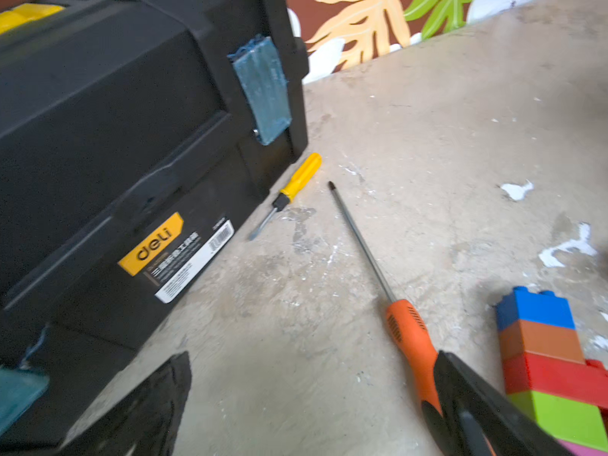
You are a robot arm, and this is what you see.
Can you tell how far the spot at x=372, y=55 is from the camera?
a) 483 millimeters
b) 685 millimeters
a
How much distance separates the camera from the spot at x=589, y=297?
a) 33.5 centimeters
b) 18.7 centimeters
b
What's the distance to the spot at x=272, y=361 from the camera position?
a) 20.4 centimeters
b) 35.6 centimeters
a
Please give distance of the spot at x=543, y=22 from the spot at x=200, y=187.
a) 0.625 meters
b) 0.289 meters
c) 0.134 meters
a
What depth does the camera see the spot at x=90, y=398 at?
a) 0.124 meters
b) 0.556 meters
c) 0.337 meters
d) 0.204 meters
d
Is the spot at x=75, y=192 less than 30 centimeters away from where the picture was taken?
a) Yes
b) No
a
